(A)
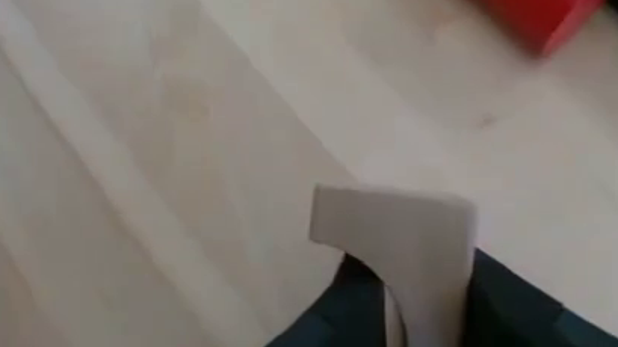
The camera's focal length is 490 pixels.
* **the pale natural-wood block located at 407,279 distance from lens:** 3 inches
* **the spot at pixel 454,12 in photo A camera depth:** 6 inches
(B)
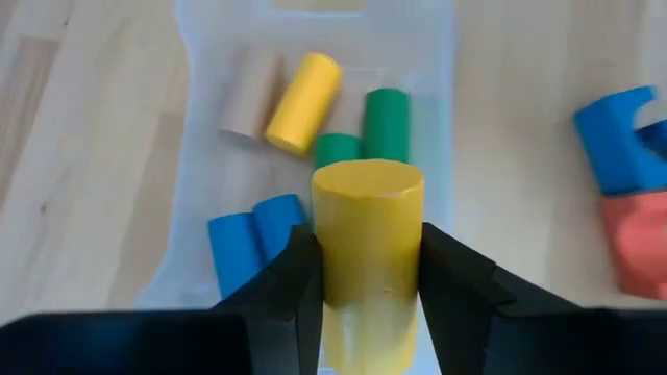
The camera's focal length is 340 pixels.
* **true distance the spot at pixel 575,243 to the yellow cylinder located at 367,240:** 8 inches
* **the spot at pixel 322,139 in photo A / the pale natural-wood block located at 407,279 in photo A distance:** 3 inches
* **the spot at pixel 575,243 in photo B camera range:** 9 inches
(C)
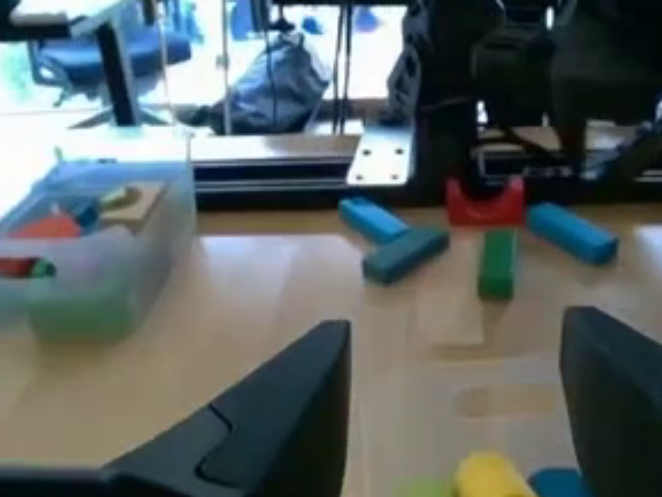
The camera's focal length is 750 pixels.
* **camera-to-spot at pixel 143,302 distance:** 21 inches
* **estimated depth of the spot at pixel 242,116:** 122 inches
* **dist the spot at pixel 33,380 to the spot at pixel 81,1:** 71 inches
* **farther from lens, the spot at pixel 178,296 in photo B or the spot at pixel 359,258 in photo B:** the spot at pixel 178,296 in photo B
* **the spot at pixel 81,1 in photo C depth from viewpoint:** 80 inches
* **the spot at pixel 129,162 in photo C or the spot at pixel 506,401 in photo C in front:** the spot at pixel 506,401 in photo C
